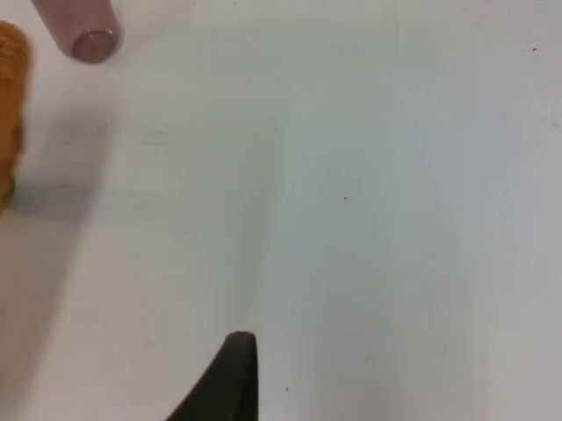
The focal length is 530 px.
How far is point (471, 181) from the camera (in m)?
0.47
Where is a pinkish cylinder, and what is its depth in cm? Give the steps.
Pixel: (84, 30)
Edge pixels: (50, 31), (120, 31)
Size in the image = 120 - 50 = 70 px
Physical size ≈ 6.6 cm
Distance = focal length · physical size / size in the image = 530 · 6.6 / 70 = 50.0 cm
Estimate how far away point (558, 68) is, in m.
0.53
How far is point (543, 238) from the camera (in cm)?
44.5
